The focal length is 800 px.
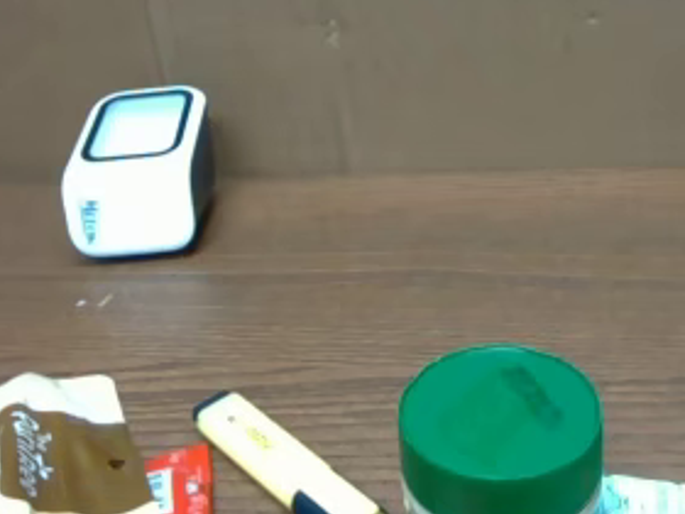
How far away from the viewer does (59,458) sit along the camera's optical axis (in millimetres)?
353

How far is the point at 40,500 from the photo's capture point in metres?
0.326

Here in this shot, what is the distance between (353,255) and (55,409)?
0.214 meters

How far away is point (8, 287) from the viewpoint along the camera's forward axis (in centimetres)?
55.0

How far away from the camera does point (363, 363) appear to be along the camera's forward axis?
1.392 ft

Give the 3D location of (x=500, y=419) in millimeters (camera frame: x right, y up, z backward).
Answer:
(49, -50, -249)

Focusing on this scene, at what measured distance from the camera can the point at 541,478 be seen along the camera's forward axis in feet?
0.745

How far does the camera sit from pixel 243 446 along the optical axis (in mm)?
362

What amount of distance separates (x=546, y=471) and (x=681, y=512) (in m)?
0.103

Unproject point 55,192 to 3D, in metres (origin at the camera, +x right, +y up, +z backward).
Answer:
(-0.250, 0.057, -0.697)

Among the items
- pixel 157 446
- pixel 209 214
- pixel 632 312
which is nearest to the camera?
pixel 157 446

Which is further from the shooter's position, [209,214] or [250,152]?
[250,152]

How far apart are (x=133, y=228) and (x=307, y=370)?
7.47 inches

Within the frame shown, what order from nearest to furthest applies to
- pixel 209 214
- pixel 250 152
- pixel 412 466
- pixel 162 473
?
pixel 412 466, pixel 162 473, pixel 209 214, pixel 250 152

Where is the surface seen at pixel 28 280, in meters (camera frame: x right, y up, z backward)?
(-0.215, -0.015, -0.554)

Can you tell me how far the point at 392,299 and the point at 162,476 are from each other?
0.576 ft

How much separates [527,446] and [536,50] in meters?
0.402

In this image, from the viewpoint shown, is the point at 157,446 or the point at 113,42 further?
the point at 113,42

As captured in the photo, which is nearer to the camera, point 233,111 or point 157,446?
point 157,446

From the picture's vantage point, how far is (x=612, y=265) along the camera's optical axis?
479mm

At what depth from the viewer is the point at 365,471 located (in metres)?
0.355

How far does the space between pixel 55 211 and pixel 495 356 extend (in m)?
0.483

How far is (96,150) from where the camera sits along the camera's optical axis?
56.1cm
